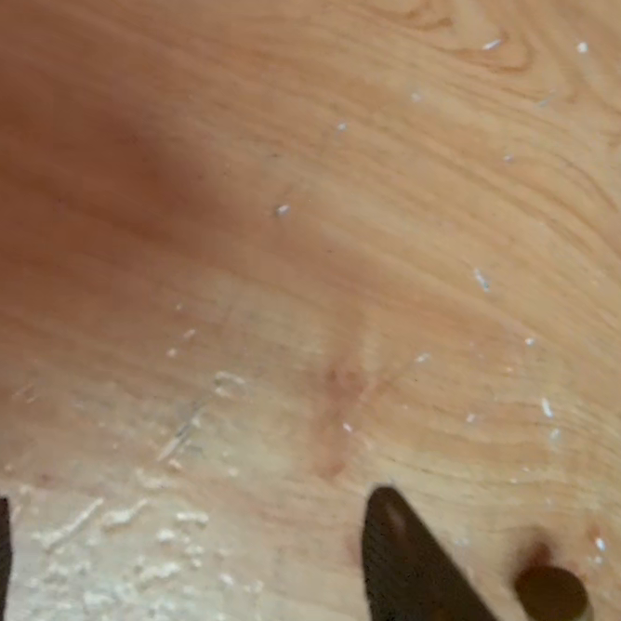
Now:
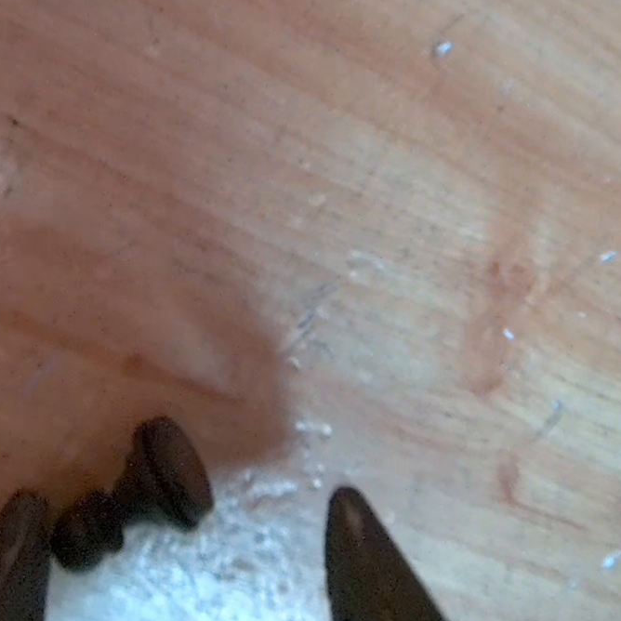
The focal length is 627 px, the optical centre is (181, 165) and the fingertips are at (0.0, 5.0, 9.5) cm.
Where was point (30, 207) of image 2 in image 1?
out of view
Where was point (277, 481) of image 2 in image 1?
[164, 564]
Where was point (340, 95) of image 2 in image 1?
[203, 252]
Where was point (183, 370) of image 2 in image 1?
[85, 479]
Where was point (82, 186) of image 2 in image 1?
[0, 339]
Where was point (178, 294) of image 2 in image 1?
[79, 418]
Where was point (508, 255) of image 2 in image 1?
[343, 364]
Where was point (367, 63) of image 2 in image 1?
[223, 226]
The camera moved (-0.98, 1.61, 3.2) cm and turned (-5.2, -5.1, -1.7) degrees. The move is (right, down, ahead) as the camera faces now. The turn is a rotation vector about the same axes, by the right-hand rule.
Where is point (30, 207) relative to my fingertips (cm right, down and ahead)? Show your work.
Match in image 1: out of view, so can't triangulate
Depth by eye: about 9.1 cm
Right of the camera = (x - centre x) * depth / focal length = (30 - 181) * 9.1 / 627 = -2.2 cm
Down from the camera = (y - centre y) * depth / focal length = (207 - 165) * 9.1 / 627 = 0.6 cm
From the fingertips = (right, down, depth) - fingertips = (-2.2, 0.6, 9.1) - (0.0, 5.0, 9.5) = (-2.2, -4.4, -0.4) cm
Between the fingers? no
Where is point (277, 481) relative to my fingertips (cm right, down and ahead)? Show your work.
Match in image 1: (164, 564)
Lens distortion: small
With the camera's turn undone = (164, 564) rotated by (5.2, 5.1, 1.7) degrees = (209, 489)
Shift in x = 209 - 277 = -68 px
Pixels from centre = 209 - 181 = 28 px
Depth = (focal length * move right - pixels from centre * move ahead) / shift = (627 * (-0.98) - 28 * 3.2) / (-68) = (-614.46 - 89.6) / (-68) = -704.06 / (-68) = 10.4 cm
Right of the camera: about 1.6 cm
Down from the camera: about 4.9 cm
From the fingertips = (right, down, depth) - fingertips = (1.6, 4.9, 10.4) - (0.0, 5.0, 9.5) = (1.6, -0.1, 0.9) cm
Between the fingers? maybe
